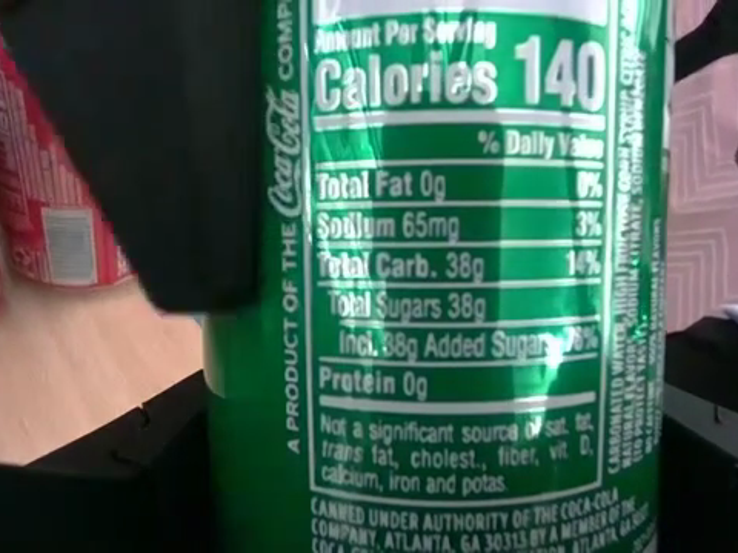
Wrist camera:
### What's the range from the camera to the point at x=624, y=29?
5.8 cm

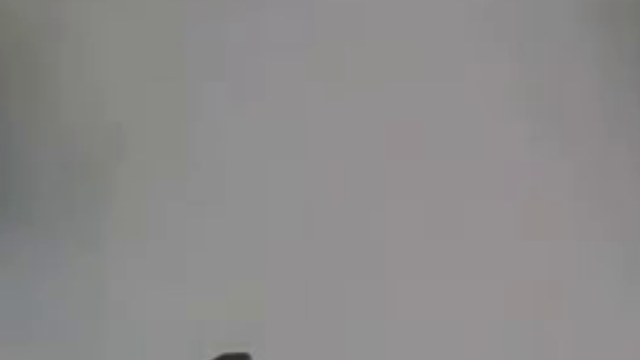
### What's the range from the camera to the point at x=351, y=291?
30.7 cm

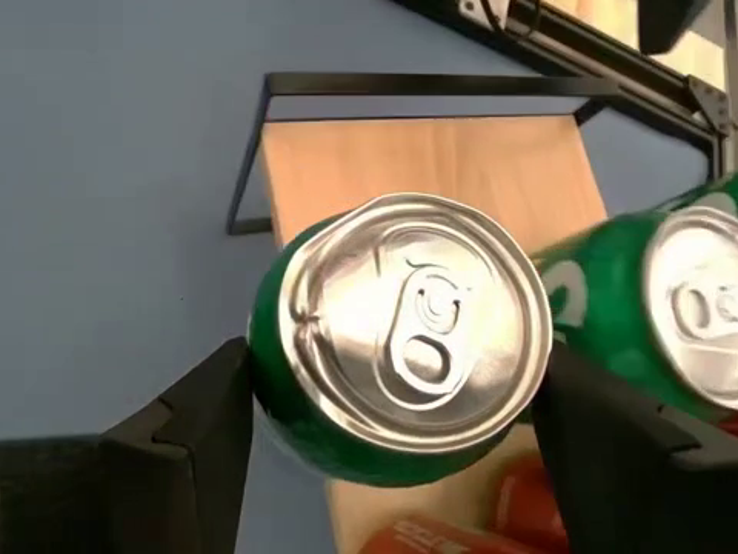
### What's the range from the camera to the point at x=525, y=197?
28.8 cm

